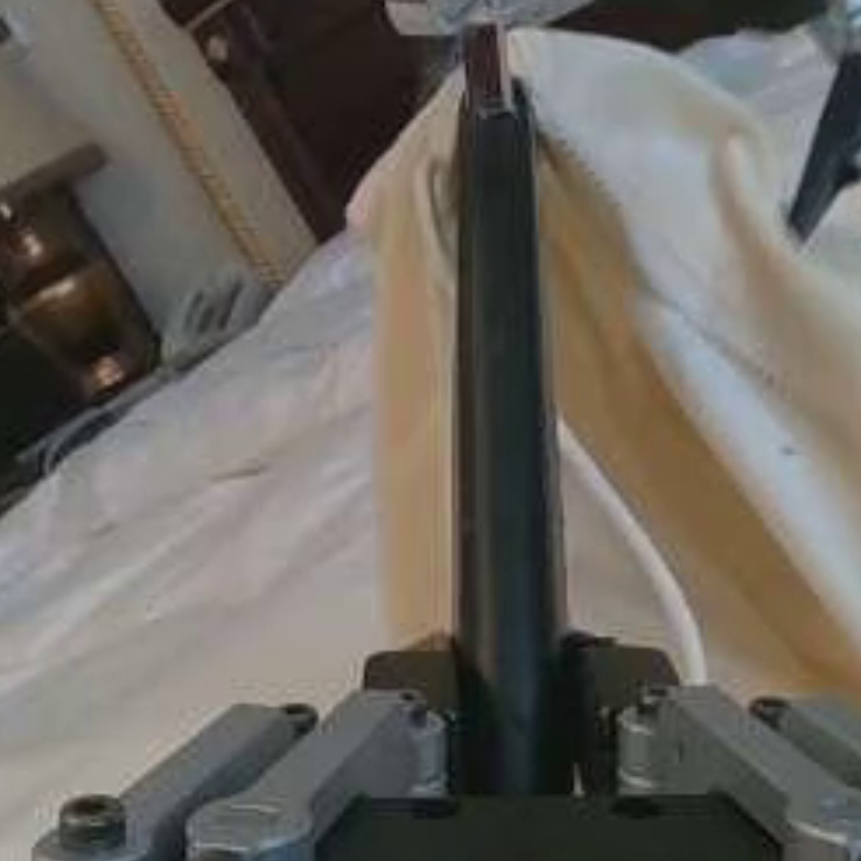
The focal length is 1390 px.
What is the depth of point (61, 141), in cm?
255.3
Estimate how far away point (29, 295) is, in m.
2.630
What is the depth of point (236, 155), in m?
2.581
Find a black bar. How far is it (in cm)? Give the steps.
Location: (509, 449)
Edge pixels: (456, 416), (551, 411)
Span in the image = sqrt((551 - 456)^2 + (416 - 411)^2) = 95 px
Actual span ≈ 1.7 cm
Depth = focal length * actual span / span in the image = 1390 * 1.7 / 95 = 24.9 cm
